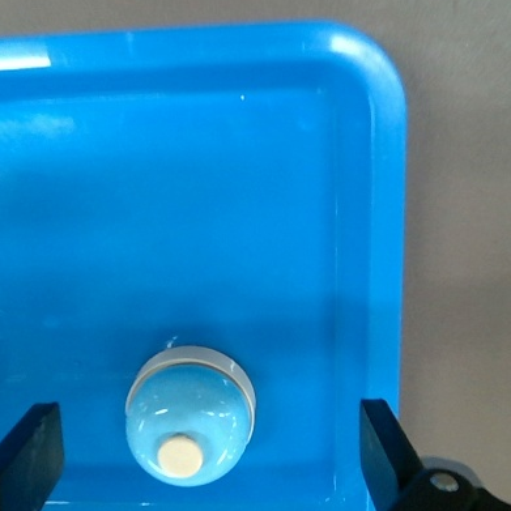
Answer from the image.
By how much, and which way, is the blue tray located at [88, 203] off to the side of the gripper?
left by 6.2 cm

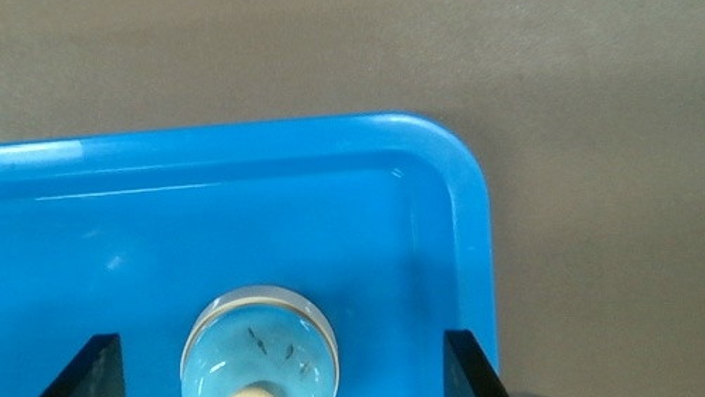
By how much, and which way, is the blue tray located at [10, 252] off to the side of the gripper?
left by 11.6 cm

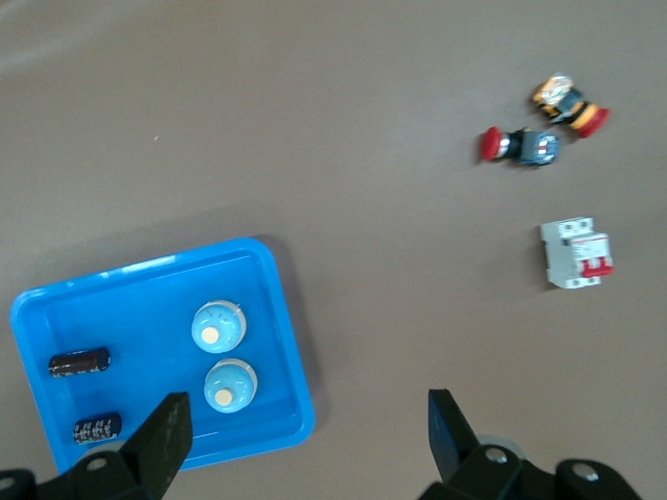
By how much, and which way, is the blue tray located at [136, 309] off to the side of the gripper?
left by 23.9 cm

